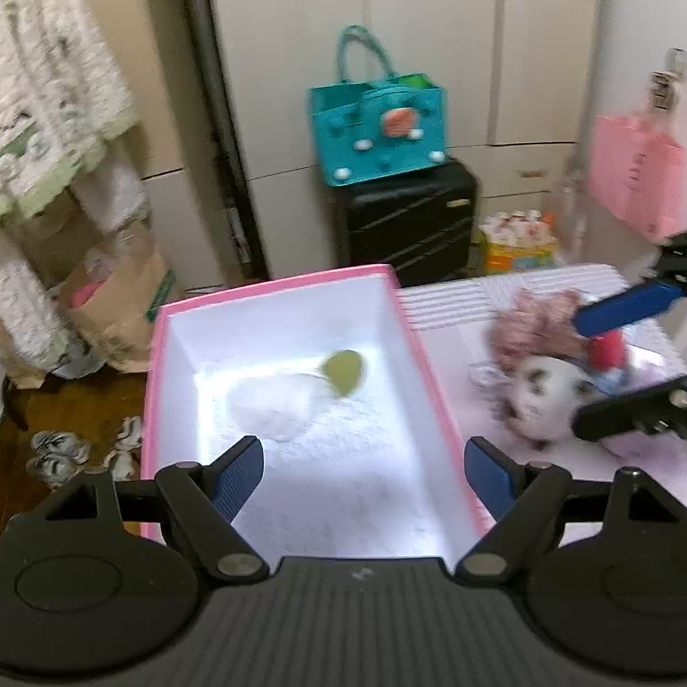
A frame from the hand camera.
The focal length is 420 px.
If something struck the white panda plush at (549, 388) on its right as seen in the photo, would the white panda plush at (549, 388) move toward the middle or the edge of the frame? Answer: the middle
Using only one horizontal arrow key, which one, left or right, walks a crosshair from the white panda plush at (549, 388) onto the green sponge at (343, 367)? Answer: left
